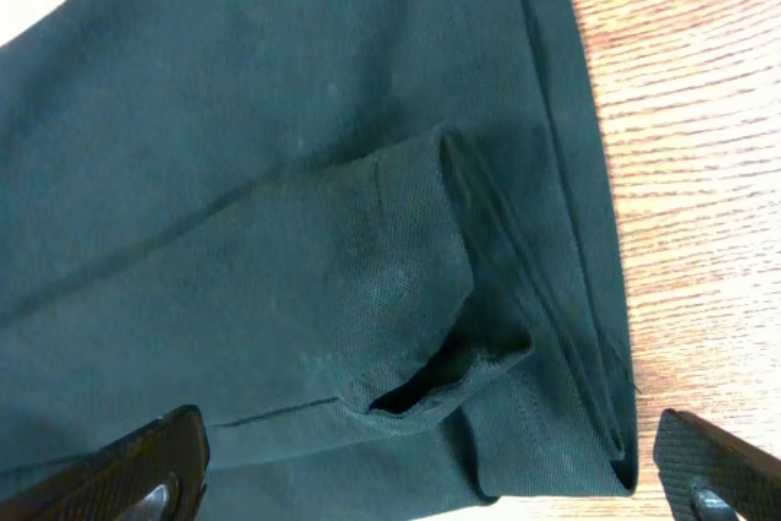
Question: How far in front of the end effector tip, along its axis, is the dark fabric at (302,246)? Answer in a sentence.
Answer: The forward distance from the fingertips along the gripper's axis to the dark fabric at (302,246) is 7.9 cm.

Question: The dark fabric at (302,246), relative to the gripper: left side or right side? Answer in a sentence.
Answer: The lateral correction needed for the dark fabric at (302,246) is to the left.

